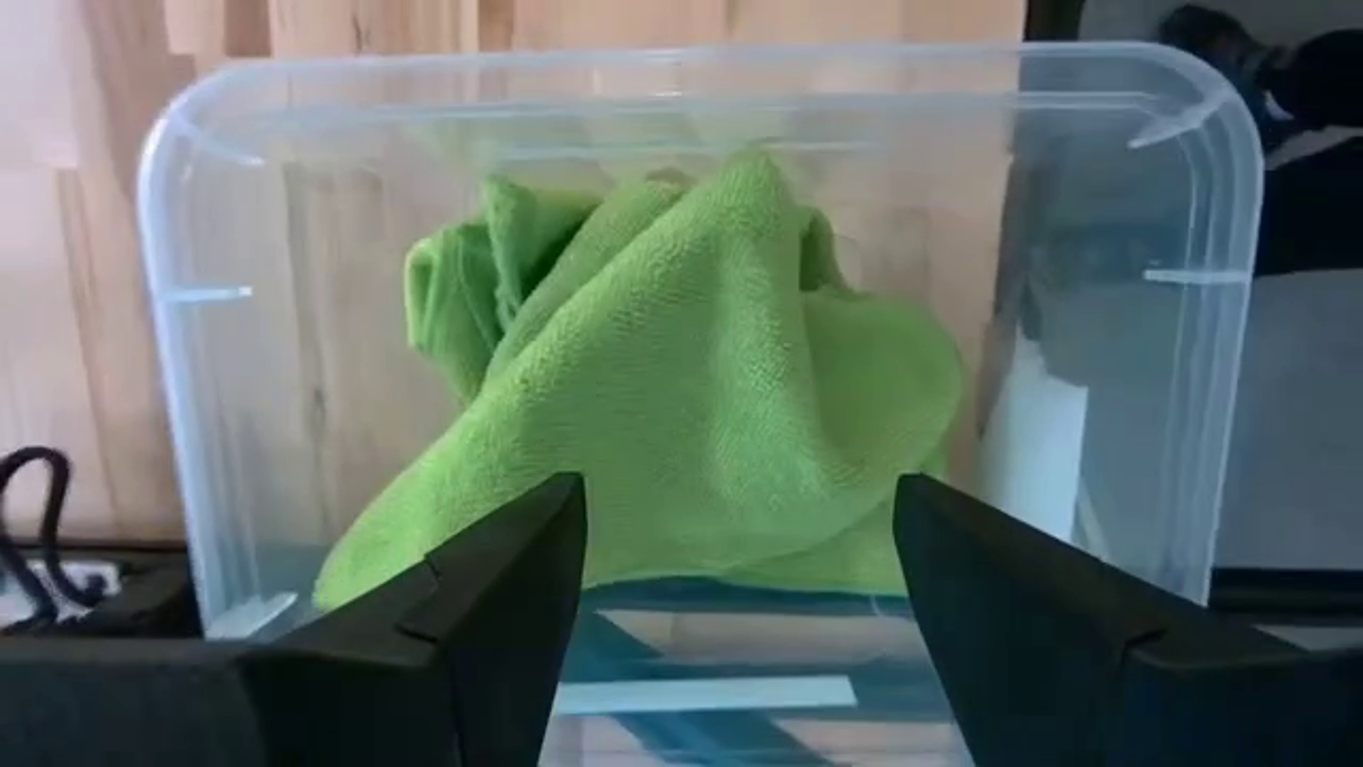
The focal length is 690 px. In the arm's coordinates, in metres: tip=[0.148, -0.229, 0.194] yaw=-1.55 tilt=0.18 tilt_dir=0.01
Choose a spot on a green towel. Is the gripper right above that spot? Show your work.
Green towel: pixel (682, 365)
Where the gripper would land: (723, 407)
Gap right in the image ≈ -0.012 m
Gap up in the image ≈ 0.012 m
Image right, in the arm's axes = (cos(yaw), sin(yaw)) = (cos(-1.55), sin(-1.55)) = (0.021, -1.000)
Image up, in the arm's axes = (-sin(yaw), cos(yaw)) = (1.000, 0.021)
Move = gap right · image right + gap up · image up = -0.012 · (0.021, -1.000) + 0.012 · (1.000, 0.021) = (0.012, 0.012) m
Target = tip + move = (0.148, -0.229) + (0.012, 0.012) = (0.160, -0.217) m
Length of the move = √(0.012² + 0.012²) = 0.017 m
Lined up (within 0.02 m)? 0.017 < 0.02, so yes
